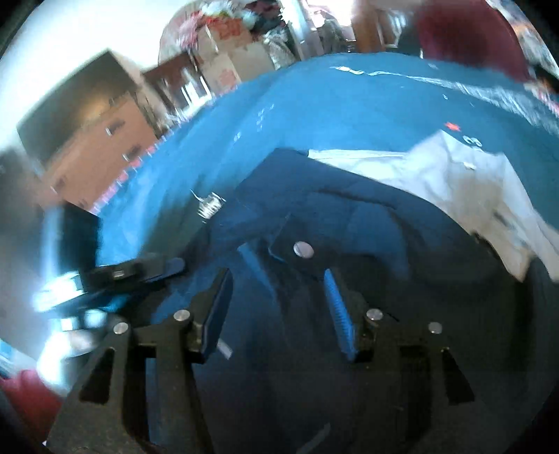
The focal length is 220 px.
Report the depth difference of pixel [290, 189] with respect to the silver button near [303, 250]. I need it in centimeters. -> 6.8 centimetres
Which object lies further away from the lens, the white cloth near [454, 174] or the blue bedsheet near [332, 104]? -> The blue bedsheet
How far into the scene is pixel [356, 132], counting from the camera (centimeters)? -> 29.0 centimetres
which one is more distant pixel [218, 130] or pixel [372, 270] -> Pixel [218, 130]
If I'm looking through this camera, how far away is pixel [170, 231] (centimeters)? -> 27.8 centimetres
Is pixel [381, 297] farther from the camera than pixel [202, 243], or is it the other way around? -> Pixel [202, 243]
